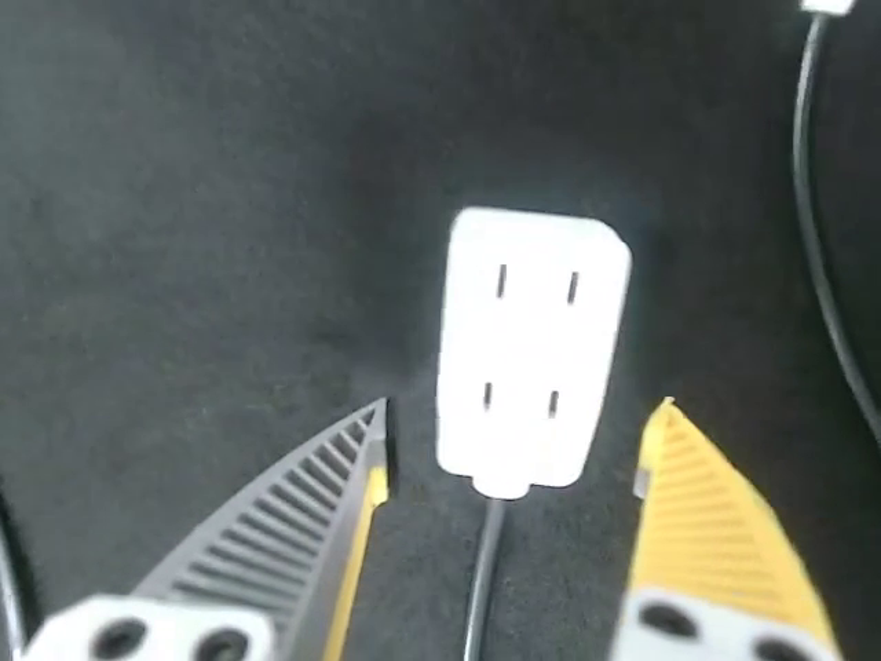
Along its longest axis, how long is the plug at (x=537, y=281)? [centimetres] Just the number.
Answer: 5
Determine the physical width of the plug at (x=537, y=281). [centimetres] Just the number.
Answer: 3
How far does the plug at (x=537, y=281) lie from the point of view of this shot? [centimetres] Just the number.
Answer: 10
